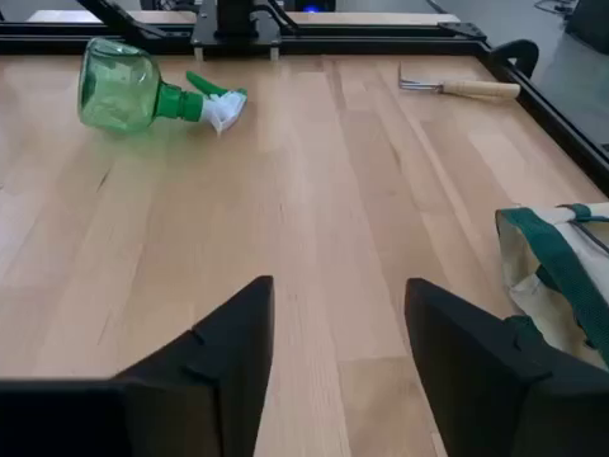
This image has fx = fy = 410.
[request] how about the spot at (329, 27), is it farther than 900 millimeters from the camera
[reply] No.
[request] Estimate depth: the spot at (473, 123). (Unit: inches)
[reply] About 19.2 inches.
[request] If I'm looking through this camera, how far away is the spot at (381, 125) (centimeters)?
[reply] 47.9 centimeters.
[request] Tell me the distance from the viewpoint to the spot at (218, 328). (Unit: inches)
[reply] Depth: 3.0 inches.
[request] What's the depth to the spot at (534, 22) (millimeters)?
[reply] Around 3176 millimeters.
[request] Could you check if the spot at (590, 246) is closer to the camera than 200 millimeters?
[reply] No.
